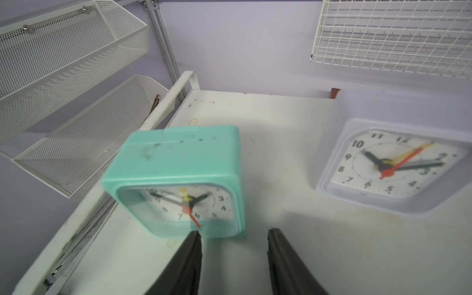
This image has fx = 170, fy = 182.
Suppose the white square clock at pixel (394,155) was accidentally set down in the mint green clock at pixel (172,175)'s spot. To return it, should it go left or right in this view?
(A) left
(B) right
-> B
To move the view from the mint green clock at pixel (172,175) over to the white square clock at pixel (394,155), should the camera pan left or right?
(A) left
(B) right
-> B
